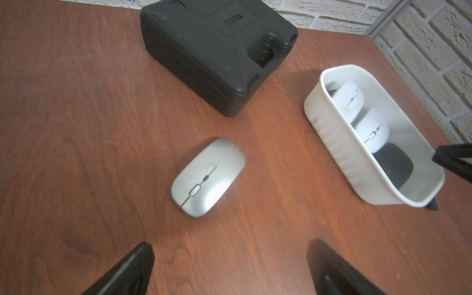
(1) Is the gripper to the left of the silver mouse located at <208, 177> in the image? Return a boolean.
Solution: false
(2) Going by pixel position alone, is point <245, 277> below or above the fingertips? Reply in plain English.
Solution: In the frame, point <245, 277> is below the fingertips.
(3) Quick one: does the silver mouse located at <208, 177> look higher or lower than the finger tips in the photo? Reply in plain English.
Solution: The silver mouse located at <208, 177> is higher in the photo.
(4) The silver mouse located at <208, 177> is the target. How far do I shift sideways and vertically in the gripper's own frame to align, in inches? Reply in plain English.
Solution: Move the gripper 1.2 in left and 1.3 in down.
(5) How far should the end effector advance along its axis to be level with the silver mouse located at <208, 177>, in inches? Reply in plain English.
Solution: 4.2 in or so.
